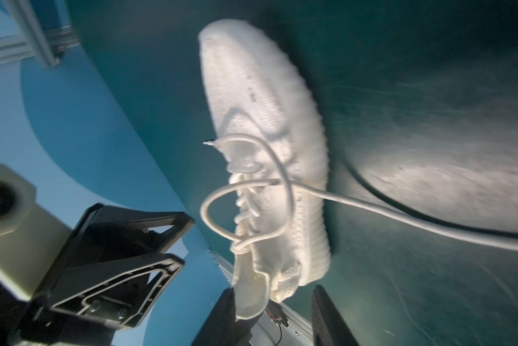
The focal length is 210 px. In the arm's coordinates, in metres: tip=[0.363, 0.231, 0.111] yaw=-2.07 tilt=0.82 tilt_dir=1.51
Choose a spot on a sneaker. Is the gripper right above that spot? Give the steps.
Sneaker: at (262, 105)
Spot straight below the gripper: (370, 176)
Gap right in the image ≈ -0.072 m
Gap up in the image ≈ 0.034 m
Image right, in the arm's axes = (cos(yaw), sin(yaw)) = (cos(-2.07), sin(-2.07)) = (-0.479, -0.878)
Image up, in the arm's axes = (-sin(yaw), cos(yaw)) = (0.878, -0.479)
Move = gap right · image right + gap up · image up = -0.072 · (-0.479, -0.878) + 0.034 · (0.878, -0.479) = (0.064, 0.047) m
Goal = tip + move = (0.363, 0.231) + (0.064, 0.047) = (0.427, 0.278) m
Distance to move = √(0.064² + 0.047²) = 0.079 m
Lined up (within 0.02 m)? 0.079 ≥ 0.02, so no
